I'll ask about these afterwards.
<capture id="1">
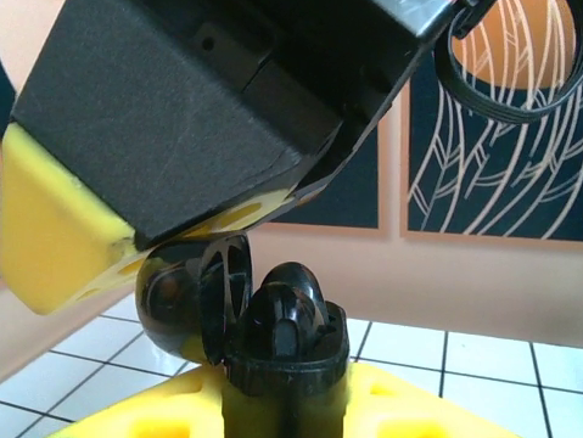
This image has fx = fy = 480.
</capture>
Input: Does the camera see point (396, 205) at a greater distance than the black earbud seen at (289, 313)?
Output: Yes.
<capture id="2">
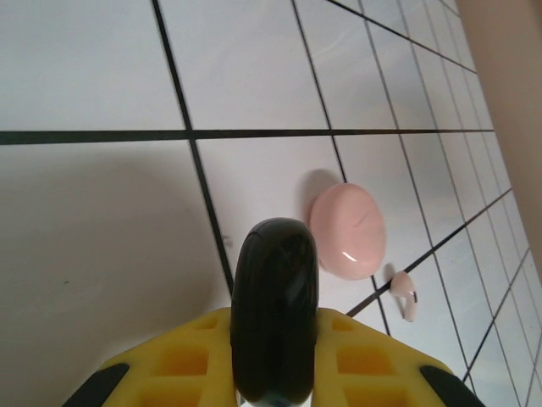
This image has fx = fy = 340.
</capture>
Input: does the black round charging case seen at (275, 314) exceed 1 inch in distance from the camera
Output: Yes.
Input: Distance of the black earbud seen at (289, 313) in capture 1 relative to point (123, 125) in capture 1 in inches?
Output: 2 inches.
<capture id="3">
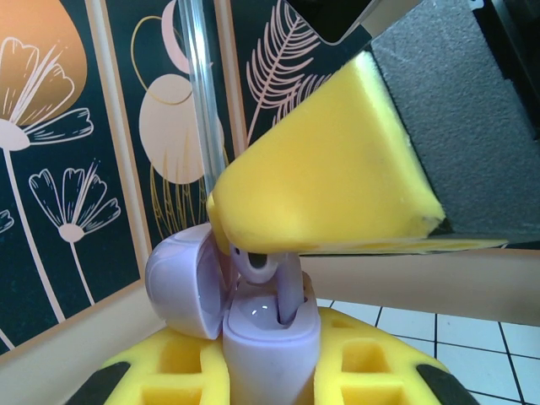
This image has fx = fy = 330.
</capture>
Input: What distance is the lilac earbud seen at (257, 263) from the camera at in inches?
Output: 3 inches.
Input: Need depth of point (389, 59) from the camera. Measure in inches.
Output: 2 inches.
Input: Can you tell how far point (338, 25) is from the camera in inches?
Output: 5 inches.
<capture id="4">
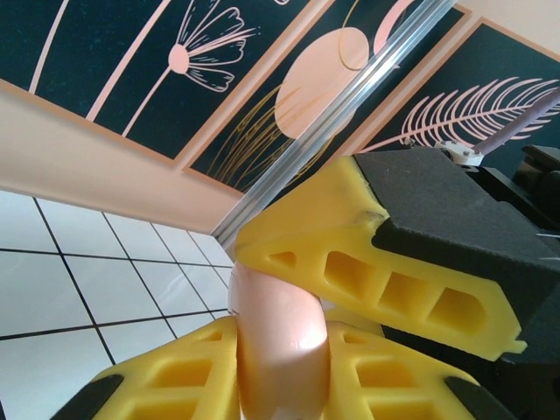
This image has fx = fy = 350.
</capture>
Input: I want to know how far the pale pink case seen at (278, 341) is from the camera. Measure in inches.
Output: 3 inches.
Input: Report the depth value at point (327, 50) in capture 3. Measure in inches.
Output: 27 inches.
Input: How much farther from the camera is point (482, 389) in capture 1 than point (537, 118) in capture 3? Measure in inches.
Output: 18 inches.
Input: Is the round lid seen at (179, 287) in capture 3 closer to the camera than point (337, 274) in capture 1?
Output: Yes.
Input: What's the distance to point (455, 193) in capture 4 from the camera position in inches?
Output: 3 inches.
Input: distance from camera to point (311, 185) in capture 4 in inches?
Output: 4 inches.
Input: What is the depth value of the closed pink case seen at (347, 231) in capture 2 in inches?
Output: 6 inches.
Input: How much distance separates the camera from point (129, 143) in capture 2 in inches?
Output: 4 inches.
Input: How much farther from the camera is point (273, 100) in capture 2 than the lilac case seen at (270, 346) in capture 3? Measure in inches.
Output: 4 inches.
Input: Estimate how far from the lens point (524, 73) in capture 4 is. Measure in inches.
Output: 26 inches.
